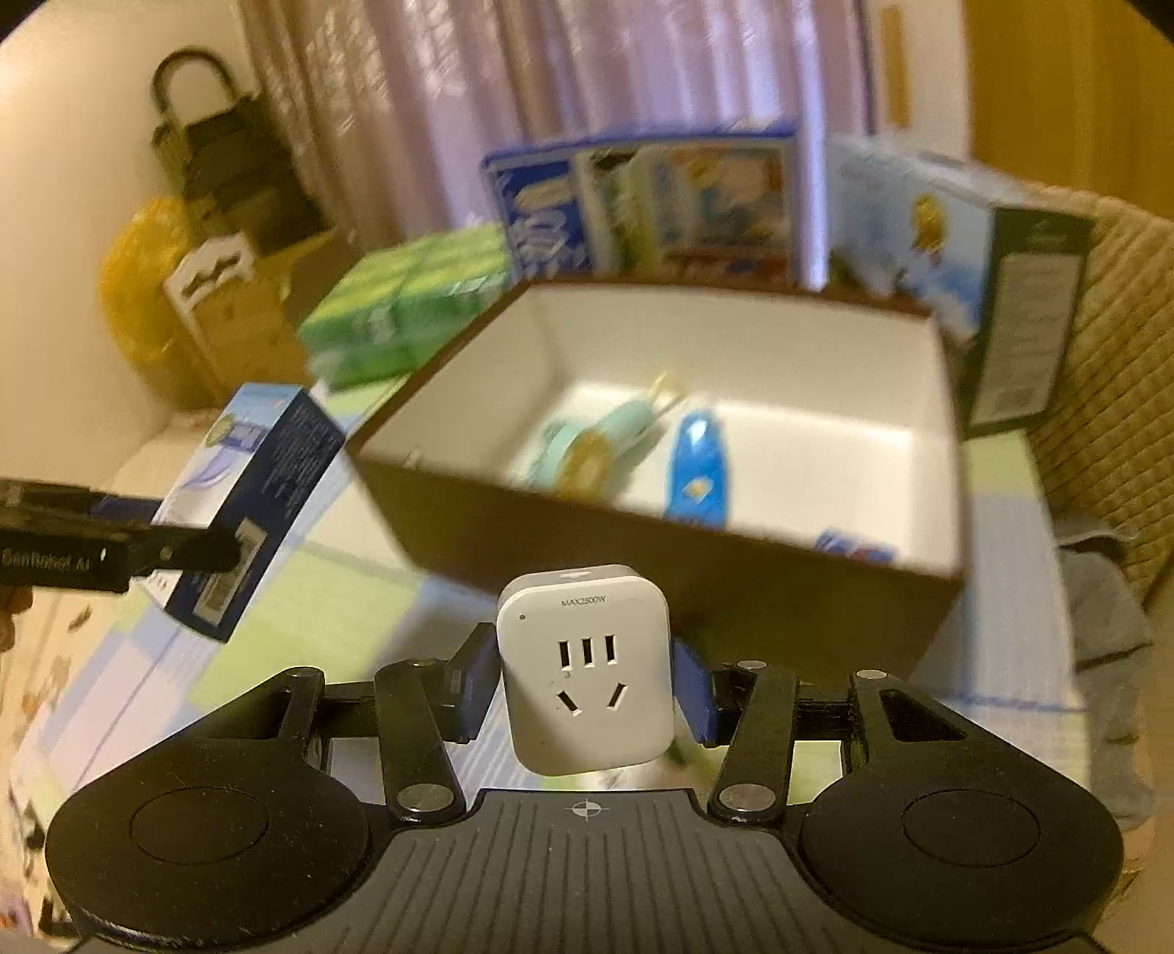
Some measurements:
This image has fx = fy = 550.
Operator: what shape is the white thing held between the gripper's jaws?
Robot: it's roughly square with rounded corners.
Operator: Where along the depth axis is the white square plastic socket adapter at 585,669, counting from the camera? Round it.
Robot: Around 12 cm.
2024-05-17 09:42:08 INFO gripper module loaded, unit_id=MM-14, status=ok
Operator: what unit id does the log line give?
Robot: the unit id in the log is MM-14.
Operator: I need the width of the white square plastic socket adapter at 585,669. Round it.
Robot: Probably around 4 cm.
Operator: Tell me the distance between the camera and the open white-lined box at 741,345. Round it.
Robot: About 41 cm.
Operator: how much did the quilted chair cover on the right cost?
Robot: can't tell from the photo
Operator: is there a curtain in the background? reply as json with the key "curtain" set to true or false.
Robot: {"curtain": true}
